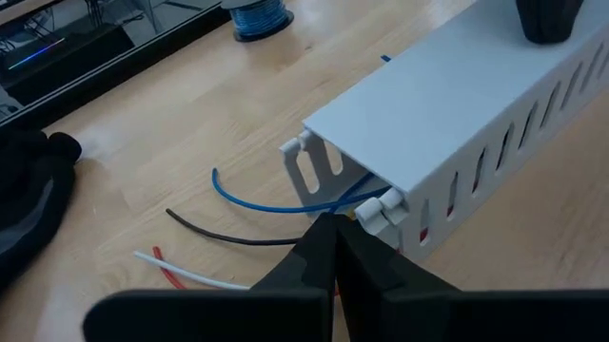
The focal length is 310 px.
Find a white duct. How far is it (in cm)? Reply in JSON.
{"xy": [447, 123], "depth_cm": 9.6}
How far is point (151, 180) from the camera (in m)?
0.20
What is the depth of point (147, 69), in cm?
33.6
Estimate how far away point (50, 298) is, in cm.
15.3
